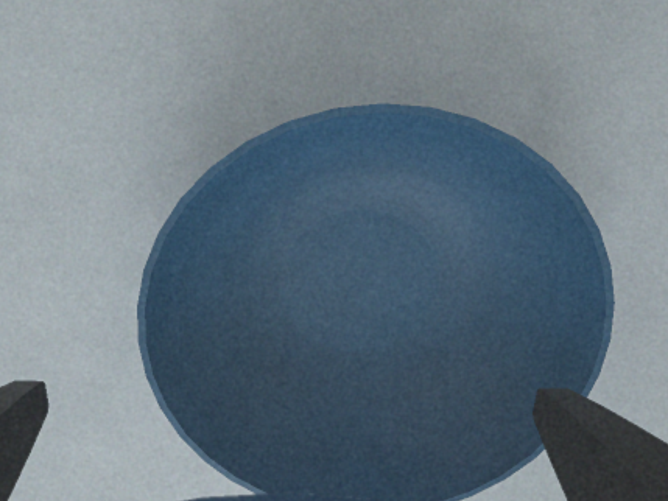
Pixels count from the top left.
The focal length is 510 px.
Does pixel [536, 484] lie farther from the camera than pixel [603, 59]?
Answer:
Yes.
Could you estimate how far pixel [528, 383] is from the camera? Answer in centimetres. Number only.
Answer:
23.9
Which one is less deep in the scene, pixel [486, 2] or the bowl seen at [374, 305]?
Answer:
pixel [486, 2]
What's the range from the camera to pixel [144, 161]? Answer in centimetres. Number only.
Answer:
21.9
